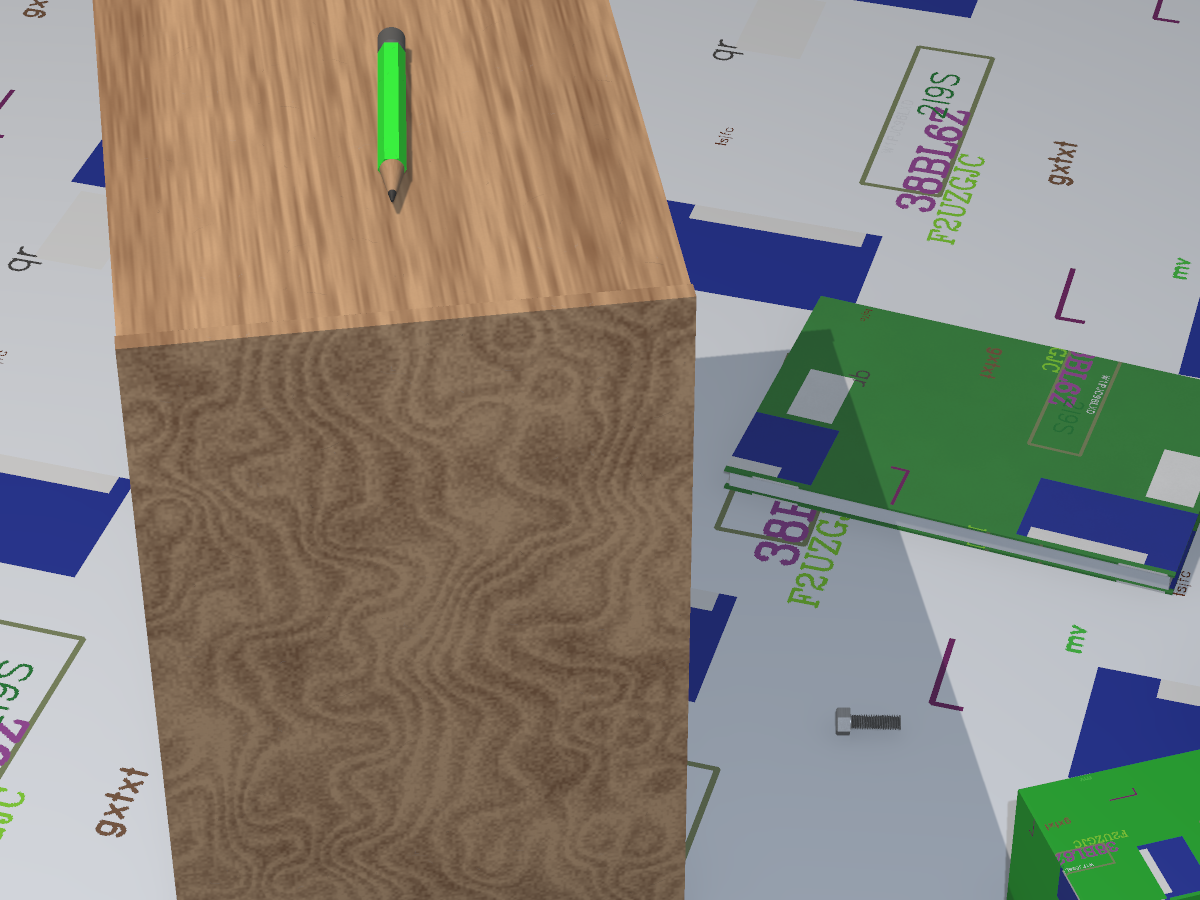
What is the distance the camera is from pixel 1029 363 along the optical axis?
147.0cm

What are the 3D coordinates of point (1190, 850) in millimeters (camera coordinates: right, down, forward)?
(197, 134, 1160)

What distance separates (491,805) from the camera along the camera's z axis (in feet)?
3.910

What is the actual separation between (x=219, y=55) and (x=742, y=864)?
1.132ft

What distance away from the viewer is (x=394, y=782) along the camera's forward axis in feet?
3.865

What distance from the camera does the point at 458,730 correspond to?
3.830 ft

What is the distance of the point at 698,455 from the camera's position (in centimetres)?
143.8

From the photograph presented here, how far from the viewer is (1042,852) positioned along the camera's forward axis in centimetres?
117.1

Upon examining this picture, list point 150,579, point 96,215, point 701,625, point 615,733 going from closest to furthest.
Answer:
point 150,579, point 615,733, point 701,625, point 96,215

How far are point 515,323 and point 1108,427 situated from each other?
17.37 inches

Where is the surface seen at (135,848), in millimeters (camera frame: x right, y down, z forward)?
(-169, 145, 1262)

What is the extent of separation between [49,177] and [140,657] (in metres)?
0.335

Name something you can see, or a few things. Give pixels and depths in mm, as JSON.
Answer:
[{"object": "bolt", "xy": [863, 721], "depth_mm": 1305}]

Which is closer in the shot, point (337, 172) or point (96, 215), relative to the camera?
point (337, 172)

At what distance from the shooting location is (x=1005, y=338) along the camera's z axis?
148.3 cm

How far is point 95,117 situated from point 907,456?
0.450 metres

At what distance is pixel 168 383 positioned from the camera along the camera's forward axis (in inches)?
41.68

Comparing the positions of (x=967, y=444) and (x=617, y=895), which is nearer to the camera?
(x=617, y=895)
